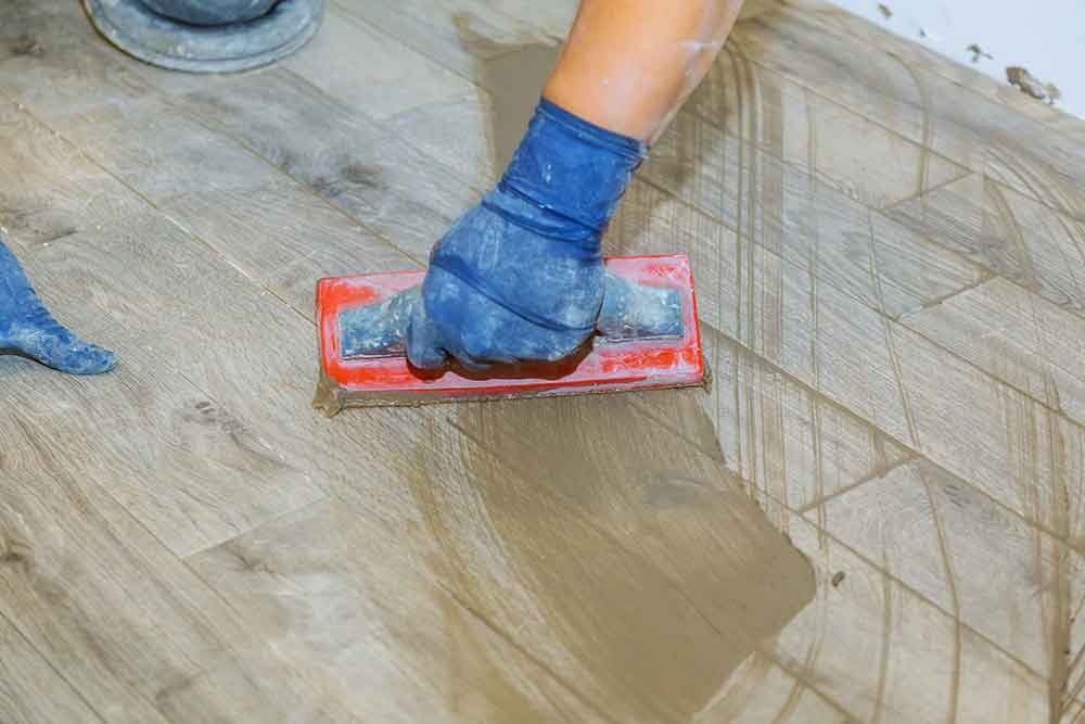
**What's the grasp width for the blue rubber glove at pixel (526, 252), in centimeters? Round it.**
Maybe 10 cm.

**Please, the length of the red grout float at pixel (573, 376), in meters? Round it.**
It's about 0.25 m long.

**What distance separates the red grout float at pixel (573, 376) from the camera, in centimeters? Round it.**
It's roughly 124 cm from the lens.

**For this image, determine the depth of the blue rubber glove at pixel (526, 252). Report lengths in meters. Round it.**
Its depth is about 1.14 m.

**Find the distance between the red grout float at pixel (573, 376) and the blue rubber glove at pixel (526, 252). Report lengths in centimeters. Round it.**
I get 13 cm.

